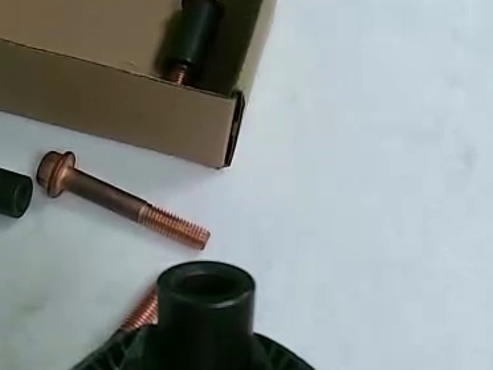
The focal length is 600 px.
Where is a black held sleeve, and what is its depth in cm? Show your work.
Pixel: (207, 314)
Endpoints: (163, 360), (252, 360)
Span in pixels = 252 − 163 = 89 px
Real span ≈ 1.9 cm
Depth = focal length × real span / span in pixels = 600 × 1.9 / 89 = 12.8 cm
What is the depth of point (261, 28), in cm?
23.5
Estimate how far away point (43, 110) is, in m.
0.259
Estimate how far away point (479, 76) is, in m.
0.296
